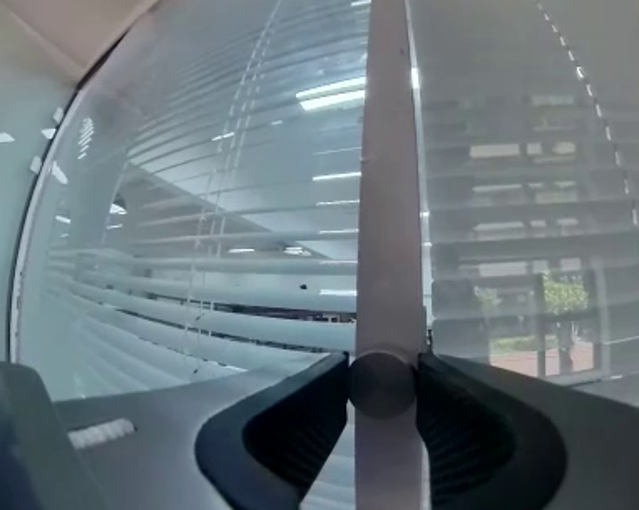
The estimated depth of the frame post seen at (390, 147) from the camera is 11.4 cm.
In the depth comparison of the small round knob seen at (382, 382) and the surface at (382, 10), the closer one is the small round knob seen at (382, 382).
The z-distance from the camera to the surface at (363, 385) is 10.2 cm.
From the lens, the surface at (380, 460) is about 9.8 cm away.
